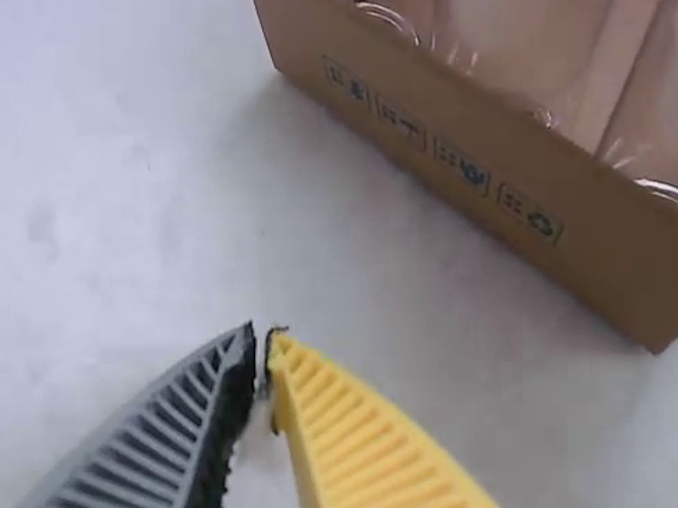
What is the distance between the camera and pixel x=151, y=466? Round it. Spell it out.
Nine centimetres.
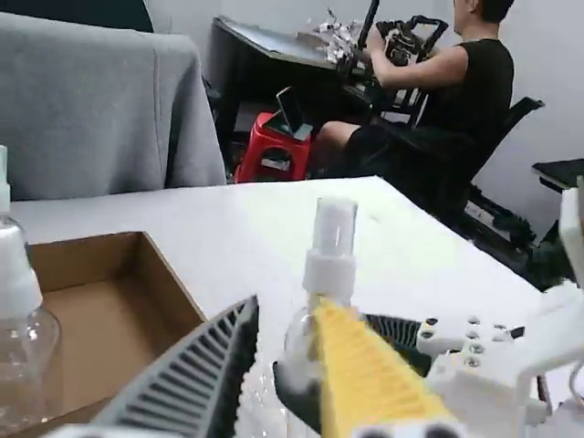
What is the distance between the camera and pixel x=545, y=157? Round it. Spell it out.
Two hundred twenty centimetres.
